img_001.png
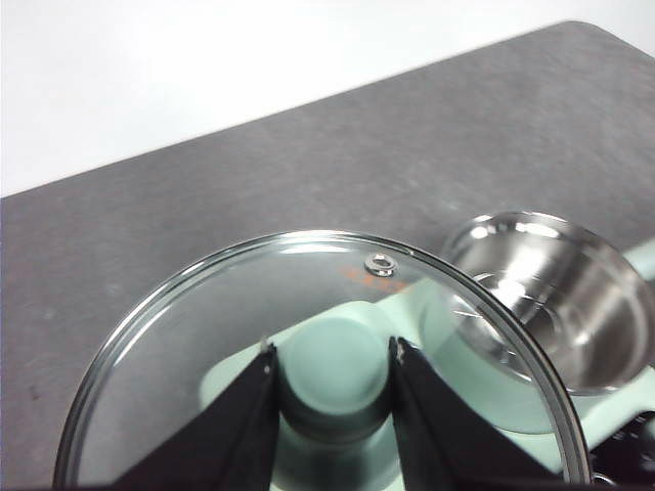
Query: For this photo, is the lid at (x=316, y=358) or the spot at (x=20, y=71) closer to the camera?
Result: the lid at (x=316, y=358)
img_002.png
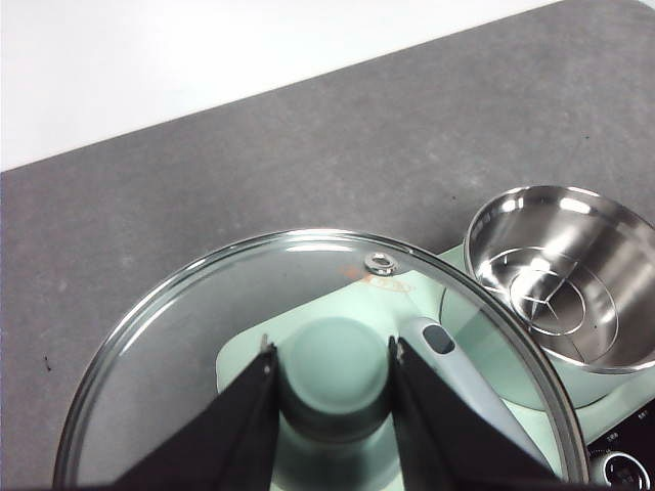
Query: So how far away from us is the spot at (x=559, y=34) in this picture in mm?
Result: 759mm
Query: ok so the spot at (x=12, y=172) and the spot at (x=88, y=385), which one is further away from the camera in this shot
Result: the spot at (x=12, y=172)
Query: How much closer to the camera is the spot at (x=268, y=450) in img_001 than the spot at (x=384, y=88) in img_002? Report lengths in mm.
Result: 565mm
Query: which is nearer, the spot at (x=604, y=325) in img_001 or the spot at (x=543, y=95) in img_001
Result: the spot at (x=604, y=325) in img_001
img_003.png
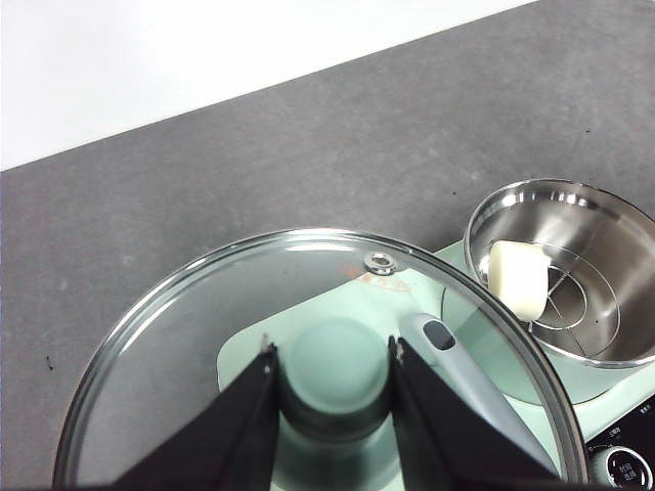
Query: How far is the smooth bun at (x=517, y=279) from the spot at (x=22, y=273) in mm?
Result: 472mm
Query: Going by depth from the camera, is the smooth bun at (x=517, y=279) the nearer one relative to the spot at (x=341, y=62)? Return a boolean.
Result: true
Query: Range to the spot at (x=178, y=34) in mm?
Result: 537mm
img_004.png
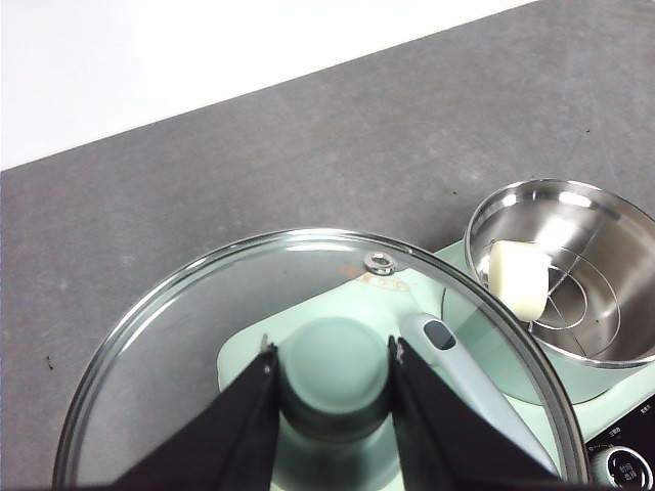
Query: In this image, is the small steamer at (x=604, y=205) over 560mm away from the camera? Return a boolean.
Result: false
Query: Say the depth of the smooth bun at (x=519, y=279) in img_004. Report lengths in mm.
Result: 342mm
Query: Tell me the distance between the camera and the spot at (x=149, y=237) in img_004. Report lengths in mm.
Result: 505mm
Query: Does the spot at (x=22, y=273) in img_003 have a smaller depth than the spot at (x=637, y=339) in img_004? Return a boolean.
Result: false
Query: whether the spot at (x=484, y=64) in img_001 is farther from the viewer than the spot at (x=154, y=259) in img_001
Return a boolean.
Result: true
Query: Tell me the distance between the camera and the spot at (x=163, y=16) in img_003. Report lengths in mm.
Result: 514mm
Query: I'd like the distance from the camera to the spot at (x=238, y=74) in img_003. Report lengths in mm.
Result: 621mm
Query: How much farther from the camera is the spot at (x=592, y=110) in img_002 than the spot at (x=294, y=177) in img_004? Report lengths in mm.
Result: 87mm
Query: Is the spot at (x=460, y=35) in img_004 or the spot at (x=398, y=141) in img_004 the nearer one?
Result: the spot at (x=398, y=141) in img_004
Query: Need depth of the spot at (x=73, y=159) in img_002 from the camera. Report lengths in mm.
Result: 572mm
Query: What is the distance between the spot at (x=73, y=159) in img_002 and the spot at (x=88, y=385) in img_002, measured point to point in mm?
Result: 509mm
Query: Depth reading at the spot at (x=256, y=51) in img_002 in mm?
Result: 604mm
